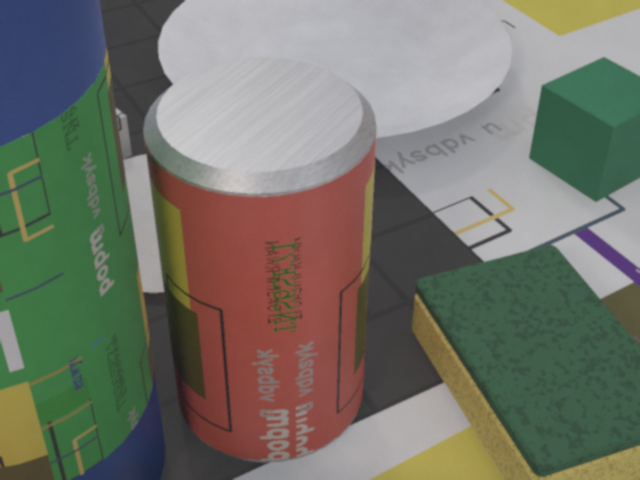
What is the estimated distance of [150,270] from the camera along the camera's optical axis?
0.408 meters

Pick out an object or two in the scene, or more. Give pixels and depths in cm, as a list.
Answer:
- plate (359, 44): 54.6 cm
- block (590, 128): 43.5 cm

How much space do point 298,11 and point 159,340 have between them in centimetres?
25.2

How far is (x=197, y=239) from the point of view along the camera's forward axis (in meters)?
0.278

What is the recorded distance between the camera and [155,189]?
0.929 feet

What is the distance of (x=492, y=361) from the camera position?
0.340 meters

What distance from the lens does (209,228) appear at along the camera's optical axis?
0.273m

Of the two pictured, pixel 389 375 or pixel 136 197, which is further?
pixel 136 197

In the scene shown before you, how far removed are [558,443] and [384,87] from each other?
24.7 cm

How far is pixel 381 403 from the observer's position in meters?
0.361

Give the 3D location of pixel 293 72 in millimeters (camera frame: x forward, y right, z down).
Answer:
(300, -8, -50)

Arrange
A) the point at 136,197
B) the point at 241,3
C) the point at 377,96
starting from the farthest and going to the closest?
the point at 241,3 > the point at 377,96 > the point at 136,197

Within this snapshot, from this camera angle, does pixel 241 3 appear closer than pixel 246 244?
No

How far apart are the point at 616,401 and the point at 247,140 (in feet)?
0.495

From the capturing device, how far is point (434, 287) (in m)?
0.368

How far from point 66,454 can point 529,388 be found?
0.149 m

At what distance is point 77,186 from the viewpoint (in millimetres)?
237

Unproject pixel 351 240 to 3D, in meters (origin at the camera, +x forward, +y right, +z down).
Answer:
(0.290, 0.009, 0.000)
